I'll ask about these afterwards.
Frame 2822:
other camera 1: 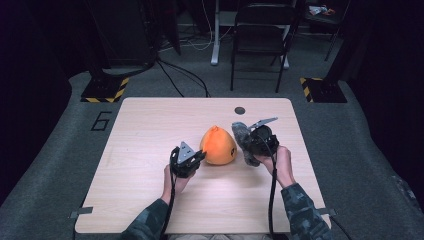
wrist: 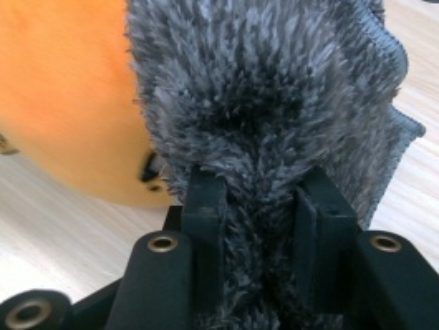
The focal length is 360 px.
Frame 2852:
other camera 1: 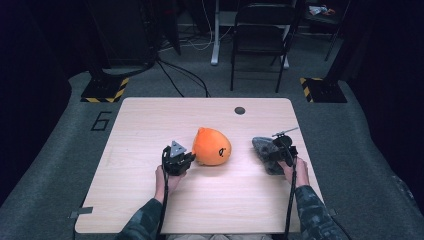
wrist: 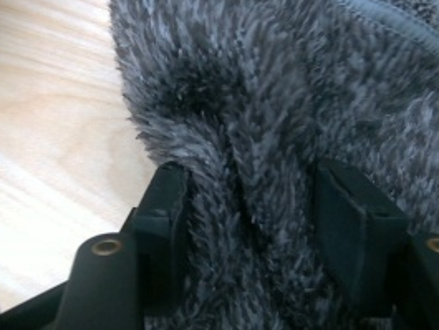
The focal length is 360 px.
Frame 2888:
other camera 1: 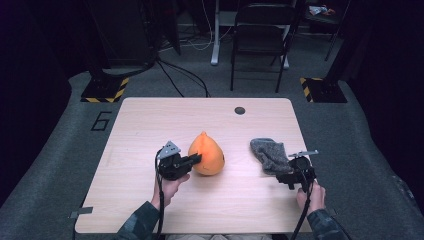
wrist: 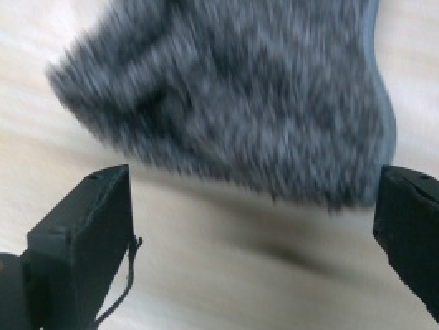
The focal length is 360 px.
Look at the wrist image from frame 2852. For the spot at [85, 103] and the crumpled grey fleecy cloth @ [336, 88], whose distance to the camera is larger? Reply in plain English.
Looks like the spot at [85, 103].

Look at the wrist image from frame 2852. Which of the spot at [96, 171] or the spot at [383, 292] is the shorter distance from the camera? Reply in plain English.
The spot at [383, 292] is closer.

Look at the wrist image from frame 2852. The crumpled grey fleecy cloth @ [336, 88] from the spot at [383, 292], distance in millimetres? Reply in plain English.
About 58 millimeters.

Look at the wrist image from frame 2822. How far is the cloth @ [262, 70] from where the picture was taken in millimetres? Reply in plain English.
Roughly 83 millimeters from the viewpoint.

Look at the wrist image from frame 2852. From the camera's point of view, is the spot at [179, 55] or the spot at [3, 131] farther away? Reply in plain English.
The spot at [3, 131] is further.

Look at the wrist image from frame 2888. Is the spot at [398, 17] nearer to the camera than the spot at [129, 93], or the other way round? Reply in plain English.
The spot at [129, 93] is the nearer one.

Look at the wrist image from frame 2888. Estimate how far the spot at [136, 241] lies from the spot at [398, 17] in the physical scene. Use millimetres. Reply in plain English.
I get 149 millimeters.

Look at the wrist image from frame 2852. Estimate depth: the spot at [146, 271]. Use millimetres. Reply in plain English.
It's 74 millimeters away.

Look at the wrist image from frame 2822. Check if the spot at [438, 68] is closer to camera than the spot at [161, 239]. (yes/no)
no

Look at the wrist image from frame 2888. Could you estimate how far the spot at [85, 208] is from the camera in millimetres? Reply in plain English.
That's 74 millimeters.

